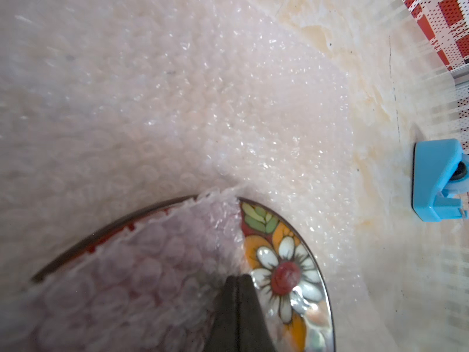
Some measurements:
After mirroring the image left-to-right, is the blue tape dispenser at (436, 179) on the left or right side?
left
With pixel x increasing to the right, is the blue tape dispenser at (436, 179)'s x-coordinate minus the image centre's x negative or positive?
positive
